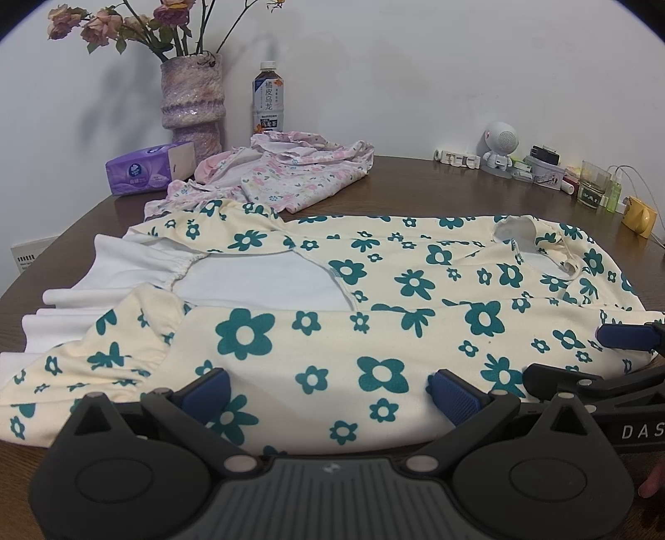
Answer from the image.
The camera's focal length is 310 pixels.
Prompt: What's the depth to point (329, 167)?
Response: 0.433 metres

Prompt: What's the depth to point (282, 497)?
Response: 0.049 metres

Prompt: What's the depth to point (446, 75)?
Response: 0.524 metres

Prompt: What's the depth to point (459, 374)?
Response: 0.153 metres

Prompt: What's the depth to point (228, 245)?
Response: 0.260 metres

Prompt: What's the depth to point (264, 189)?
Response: 0.348 metres

